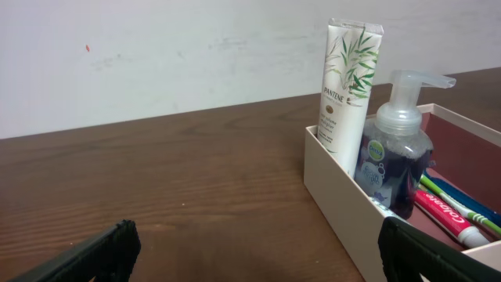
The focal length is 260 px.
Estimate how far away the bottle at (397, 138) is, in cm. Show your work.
Actual size: about 14.3 cm
Opposite edges: (377, 199), (420, 72)
Size in the image = sqrt((420 - 377)^2 + (199 - 72)^2) = 134 px
Distance = focal length * actual size / size in the image = 260 * 14.3 / 134 = 27.7 cm
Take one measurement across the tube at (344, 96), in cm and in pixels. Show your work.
Actual size: about 5.0 cm
Opposite edges: (321, 91), (367, 101)
Size in the image = sqrt((367 - 321)^2 + (101 - 91)^2) = 47 px
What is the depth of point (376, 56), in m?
0.22
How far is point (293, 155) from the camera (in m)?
0.43
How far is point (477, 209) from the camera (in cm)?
29.3
